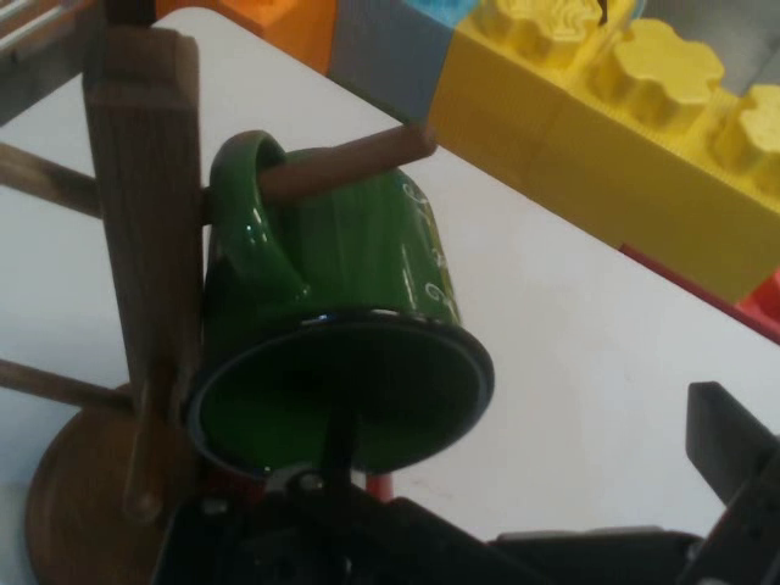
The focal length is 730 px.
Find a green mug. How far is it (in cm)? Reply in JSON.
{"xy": [332, 310], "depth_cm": 18.3}
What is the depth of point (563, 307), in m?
0.539
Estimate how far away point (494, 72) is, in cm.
84.7
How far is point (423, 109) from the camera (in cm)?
93.4
